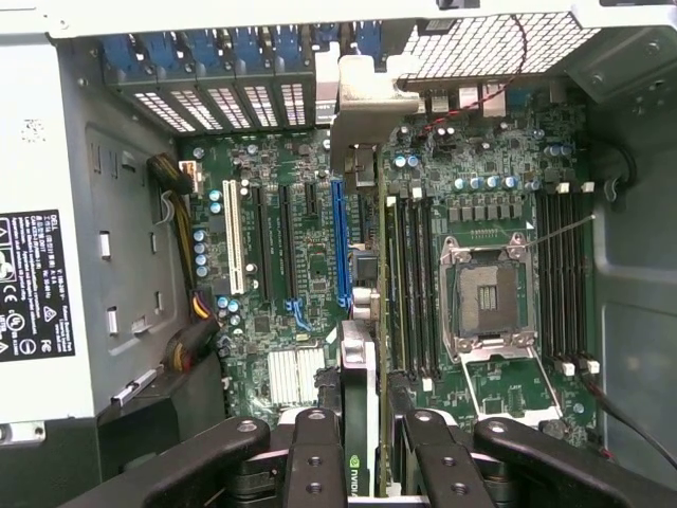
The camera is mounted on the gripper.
In this picture, how far from the camera is the gpu at pixel column 361, row 402?
13.5 centimetres
In this picture, how far from the camera is the point at column 154, row 362?
25.3 centimetres
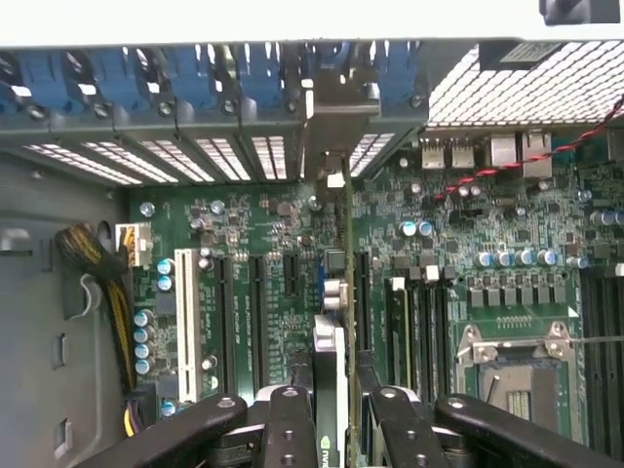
In this picture, how far from the camera is the blue slot clips at pixel column 195, row 78?
11.0 centimetres
In this picture, how far from the camera is the point at column 387, row 259?
23.3 centimetres
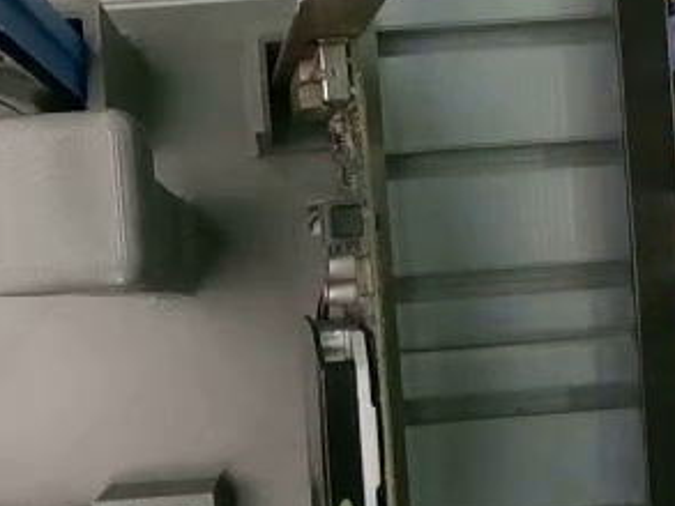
In this picture, how far from the camera is the tray at pixel column 56, row 422?
28.0 centimetres
In this picture, how far from the camera is the gpu at pixel column 353, row 438?
20.9 centimetres
